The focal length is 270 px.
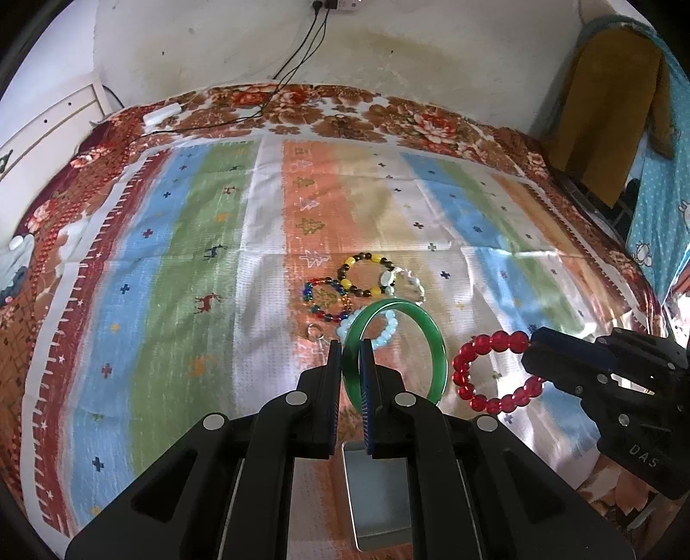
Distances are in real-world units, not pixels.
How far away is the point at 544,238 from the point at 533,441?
21.87 inches

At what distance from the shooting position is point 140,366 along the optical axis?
8.43 inches

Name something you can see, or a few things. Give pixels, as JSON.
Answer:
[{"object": "tin", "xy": [380, 495]}, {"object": "bangle", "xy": [436, 340]}]

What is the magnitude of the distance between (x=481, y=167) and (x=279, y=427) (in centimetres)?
98.0

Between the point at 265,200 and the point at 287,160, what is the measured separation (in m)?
0.162

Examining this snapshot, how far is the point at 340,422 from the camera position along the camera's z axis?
23.8 cm

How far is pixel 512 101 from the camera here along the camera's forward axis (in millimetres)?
879

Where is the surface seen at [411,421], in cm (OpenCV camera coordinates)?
(1.8, 4.1, 7.0)

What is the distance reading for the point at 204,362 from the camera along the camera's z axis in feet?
0.786

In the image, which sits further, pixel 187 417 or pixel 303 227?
pixel 303 227

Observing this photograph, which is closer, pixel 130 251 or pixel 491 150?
pixel 130 251

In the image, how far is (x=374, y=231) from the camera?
42.3 centimetres

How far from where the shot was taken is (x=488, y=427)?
60mm

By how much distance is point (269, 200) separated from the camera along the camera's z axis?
0.433 meters

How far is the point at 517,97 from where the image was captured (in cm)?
85.4

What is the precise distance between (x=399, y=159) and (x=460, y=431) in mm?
703

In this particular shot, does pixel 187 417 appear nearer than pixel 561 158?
Yes

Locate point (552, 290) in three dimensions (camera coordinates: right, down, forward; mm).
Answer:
(418, 13, 431)
